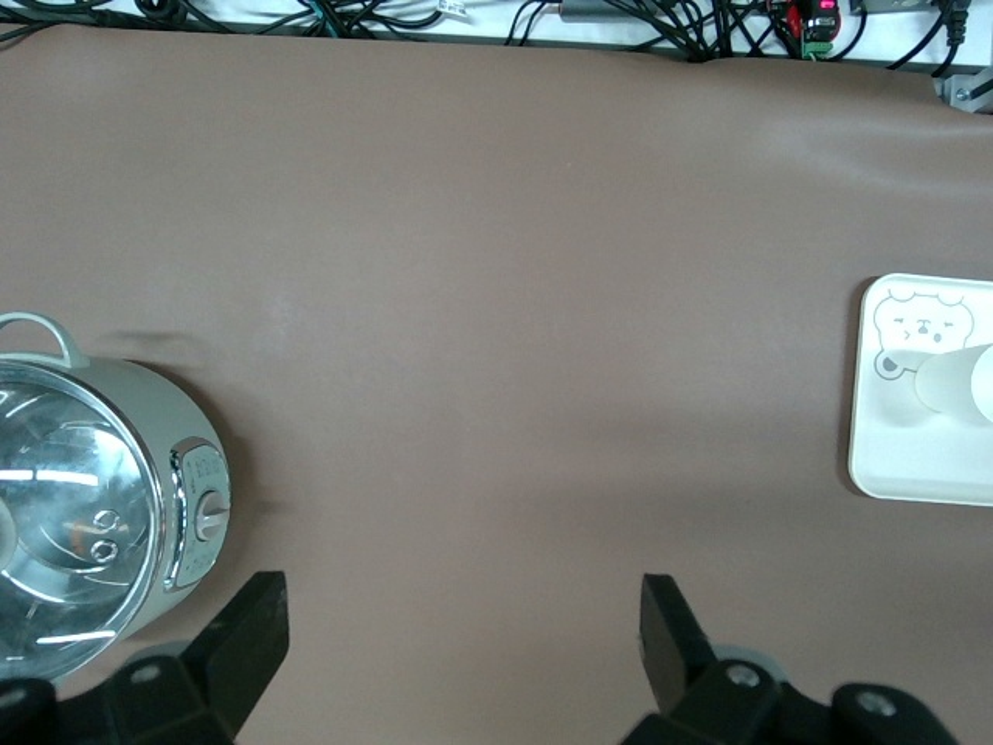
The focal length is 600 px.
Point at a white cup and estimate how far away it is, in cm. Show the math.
Position in the image: (953, 384)
Endpoints: (954, 351), (954, 415)
Size in pixels = 415 − 351 = 64 px
Actual size ≈ 5.9 cm
Distance from the camera = focal length × actual size ÷ size in pixels = 600 × 5.9 ÷ 64 = 55.3 cm
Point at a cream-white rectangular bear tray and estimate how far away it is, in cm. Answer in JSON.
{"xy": [919, 453], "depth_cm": 59.2}
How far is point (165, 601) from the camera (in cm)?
48.8
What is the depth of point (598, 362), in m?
0.586
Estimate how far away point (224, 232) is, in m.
0.574
